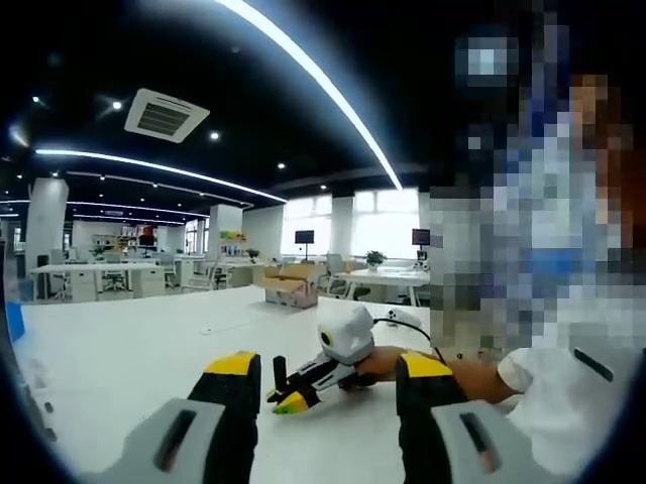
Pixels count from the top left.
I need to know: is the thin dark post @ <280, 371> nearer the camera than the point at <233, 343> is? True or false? True.
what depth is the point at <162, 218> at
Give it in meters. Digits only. 5.38
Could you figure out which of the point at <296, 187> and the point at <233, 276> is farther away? point at <296, 187>
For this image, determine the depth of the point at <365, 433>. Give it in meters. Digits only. 0.22
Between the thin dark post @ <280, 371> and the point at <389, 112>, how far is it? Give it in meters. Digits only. 3.07
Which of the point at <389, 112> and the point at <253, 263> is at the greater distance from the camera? point at <253, 263>
